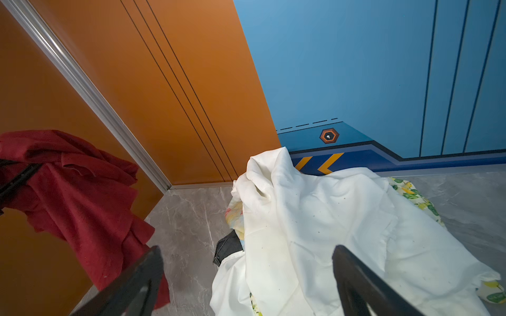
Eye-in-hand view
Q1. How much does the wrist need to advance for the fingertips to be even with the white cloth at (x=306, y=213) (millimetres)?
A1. ~162mm

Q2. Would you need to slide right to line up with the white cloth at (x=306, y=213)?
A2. yes

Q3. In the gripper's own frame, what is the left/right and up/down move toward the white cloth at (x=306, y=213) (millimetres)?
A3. 102mm right / 132mm down

